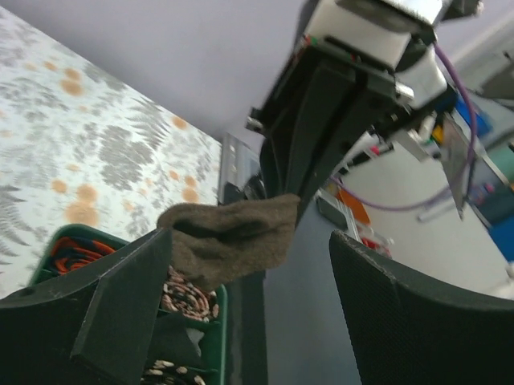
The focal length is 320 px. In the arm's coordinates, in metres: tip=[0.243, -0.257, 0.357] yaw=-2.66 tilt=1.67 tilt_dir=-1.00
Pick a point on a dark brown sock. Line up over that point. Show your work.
Dark brown sock: at (223, 244)
Where the gripper would land: (196, 275)
Error right in the image: about 0.007 m
Error up in the image: about 0.017 m
Image right, in the arm's axes = (cos(yaw), sin(yaw)) = (cos(-2.66), sin(-2.66)) = (-0.886, -0.463)
Image up, in the arm's axes = (-sin(yaw), cos(yaw)) = (0.463, -0.886)
Move = error right * image right + error up * image up = 0.007 * (-0.886, -0.463) + 0.017 * (0.463, -0.886) = (0.002, -0.018) m
Target = tip + move = (0.243, -0.257) + (0.002, -0.018) = (0.245, -0.275) m
Distance to move = sqrt(0.002^2 + (-0.018)^2) = 0.018 m
Lined up already (within 0.02 m)? 0.018 < 0.02, so yes
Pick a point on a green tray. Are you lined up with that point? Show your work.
Green tray: at (213, 344)
Where the gripper would land: (196, 275)
Error right in the image: about 0.154 m
Error up in the image: about 0.072 m, after correcting for the viewing angle (in raw pixels, the point is below the landing spot)
Image right, in the arm's axes = (cos(yaw), sin(yaw)) = (cos(-2.66), sin(-2.66)) = (-0.886, -0.463)
Image up, in the arm's axes = (-sin(yaw), cos(yaw)) = (0.463, -0.886)
Move = error right * image right + error up * image up = 0.154 * (-0.886, -0.463) + 0.072 * (0.463, -0.886) = (-0.103, -0.135) m
Target = tip + move = (0.243, -0.257) + (-0.103, -0.135) = (0.140, -0.392) m
Distance to move = sqrt((-0.103)^2 + (-0.135)^2) = 0.170 m
Lined up (within 0.02 m)? 0.170 >= 0.02, so no
